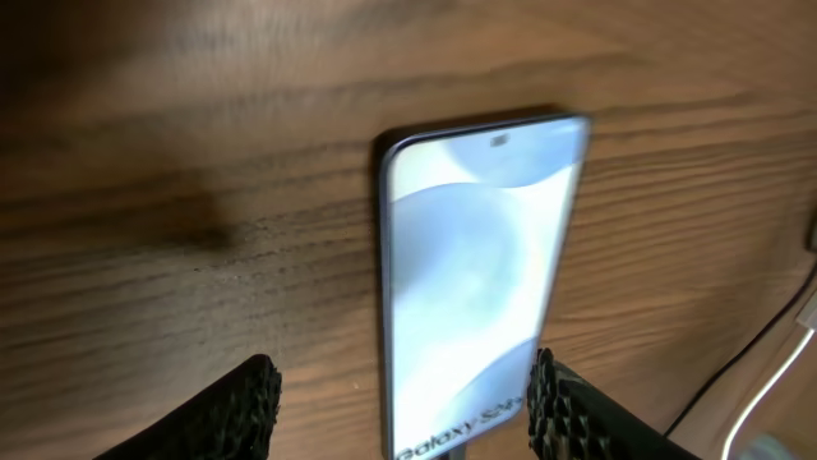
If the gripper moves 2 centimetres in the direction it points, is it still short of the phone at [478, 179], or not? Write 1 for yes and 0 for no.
1

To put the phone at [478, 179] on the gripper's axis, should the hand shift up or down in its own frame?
up

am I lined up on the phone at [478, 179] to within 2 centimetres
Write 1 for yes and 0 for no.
0

